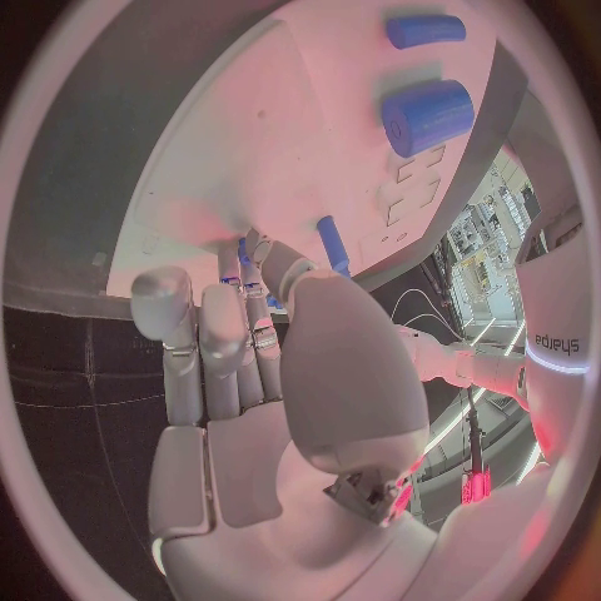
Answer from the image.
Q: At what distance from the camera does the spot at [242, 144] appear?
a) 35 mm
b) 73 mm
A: b
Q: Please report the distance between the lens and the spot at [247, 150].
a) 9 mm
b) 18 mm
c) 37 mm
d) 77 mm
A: d
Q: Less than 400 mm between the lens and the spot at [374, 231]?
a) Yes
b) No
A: a
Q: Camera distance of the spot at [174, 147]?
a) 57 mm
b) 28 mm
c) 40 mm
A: a
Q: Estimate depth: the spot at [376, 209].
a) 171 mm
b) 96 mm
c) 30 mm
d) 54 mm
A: a
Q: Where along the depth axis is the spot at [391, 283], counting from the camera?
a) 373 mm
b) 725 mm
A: b
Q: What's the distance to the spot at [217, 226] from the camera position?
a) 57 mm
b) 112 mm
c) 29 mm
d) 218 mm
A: b
